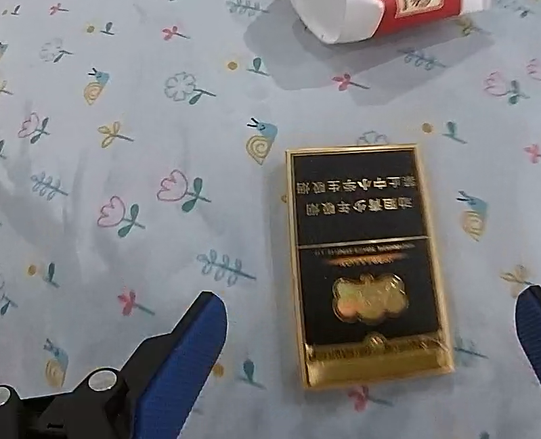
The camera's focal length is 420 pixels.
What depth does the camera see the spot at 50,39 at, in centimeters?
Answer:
21.2 cm
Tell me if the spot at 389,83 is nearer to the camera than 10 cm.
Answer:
no
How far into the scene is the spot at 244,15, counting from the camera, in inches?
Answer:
7.9 in
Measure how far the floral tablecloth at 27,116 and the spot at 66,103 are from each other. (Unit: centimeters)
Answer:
2.7 cm
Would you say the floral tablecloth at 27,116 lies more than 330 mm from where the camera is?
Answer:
no
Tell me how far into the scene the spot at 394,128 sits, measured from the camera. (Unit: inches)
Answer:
6.9 in
